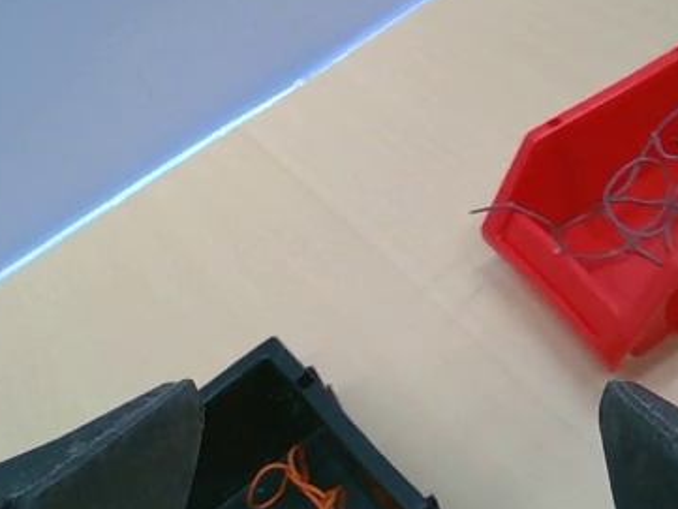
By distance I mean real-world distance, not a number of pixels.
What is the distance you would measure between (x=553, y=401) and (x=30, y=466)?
31.5 centimetres

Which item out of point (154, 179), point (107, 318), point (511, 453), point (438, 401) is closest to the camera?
point (511, 453)

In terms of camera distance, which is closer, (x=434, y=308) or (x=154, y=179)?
(x=434, y=308)

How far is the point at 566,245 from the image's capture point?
429mm

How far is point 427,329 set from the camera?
1.391ft

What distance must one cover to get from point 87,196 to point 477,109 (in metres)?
0.293

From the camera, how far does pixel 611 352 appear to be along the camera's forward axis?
34.5 centimetres

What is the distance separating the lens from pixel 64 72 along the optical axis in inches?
20.19

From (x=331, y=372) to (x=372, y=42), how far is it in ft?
1.024

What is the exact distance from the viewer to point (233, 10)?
55.5cm

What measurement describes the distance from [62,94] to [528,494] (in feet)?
1.290

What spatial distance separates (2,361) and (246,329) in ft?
0.558

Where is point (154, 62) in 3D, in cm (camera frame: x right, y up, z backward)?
(-12.7, 13.3, -54.4)

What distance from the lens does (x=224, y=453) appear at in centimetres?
36.3

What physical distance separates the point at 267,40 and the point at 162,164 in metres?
0.124

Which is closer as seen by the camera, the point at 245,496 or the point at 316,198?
the point at 245,496

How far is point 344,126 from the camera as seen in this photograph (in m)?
0.560

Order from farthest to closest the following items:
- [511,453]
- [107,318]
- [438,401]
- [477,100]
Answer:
[477,100], [107,318], [438,401], [511,453]

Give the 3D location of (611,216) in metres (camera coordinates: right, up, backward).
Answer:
(0.164, 0.023, -0.431)

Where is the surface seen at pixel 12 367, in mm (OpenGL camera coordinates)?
(-210, -74, -499)

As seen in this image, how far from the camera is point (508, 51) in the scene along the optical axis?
1.853 feet

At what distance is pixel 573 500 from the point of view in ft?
1.101

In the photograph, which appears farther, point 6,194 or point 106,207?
point 106,207
